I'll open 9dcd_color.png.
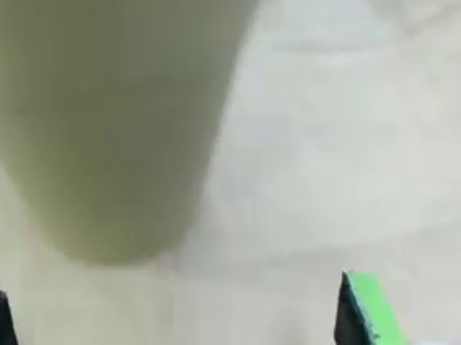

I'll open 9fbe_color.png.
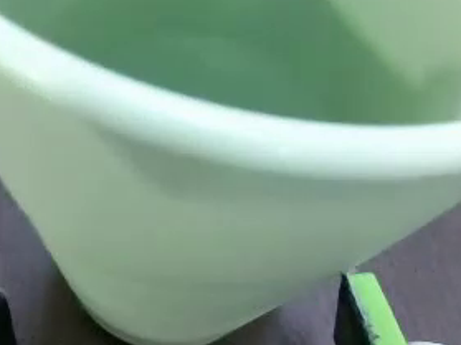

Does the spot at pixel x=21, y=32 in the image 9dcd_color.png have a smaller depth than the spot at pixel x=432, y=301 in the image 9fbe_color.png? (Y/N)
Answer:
Y.
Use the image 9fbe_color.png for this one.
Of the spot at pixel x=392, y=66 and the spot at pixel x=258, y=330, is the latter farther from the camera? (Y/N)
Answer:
Y.
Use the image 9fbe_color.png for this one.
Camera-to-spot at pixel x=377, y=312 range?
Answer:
4.9 inches.
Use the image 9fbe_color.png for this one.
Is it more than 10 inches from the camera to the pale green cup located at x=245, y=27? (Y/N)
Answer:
N.
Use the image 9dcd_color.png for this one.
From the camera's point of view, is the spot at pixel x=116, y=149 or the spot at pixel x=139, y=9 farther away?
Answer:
The spot at pixel x=116, y=149.
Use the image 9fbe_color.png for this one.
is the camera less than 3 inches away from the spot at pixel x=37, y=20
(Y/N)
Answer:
N.
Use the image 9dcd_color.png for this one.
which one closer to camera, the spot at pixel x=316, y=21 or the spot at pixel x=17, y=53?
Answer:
The spot at pixel x=17, y=53.
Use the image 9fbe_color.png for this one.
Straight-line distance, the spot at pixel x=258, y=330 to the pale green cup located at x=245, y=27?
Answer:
3.9 inches.
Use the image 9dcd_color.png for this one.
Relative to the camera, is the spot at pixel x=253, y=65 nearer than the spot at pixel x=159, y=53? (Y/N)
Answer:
N.
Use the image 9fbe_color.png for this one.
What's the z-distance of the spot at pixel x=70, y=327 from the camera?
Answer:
7.1 inches.
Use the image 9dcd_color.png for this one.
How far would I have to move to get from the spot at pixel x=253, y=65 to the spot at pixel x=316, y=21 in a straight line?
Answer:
1.7 inches.
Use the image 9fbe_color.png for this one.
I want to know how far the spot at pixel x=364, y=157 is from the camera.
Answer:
2.0 inches.
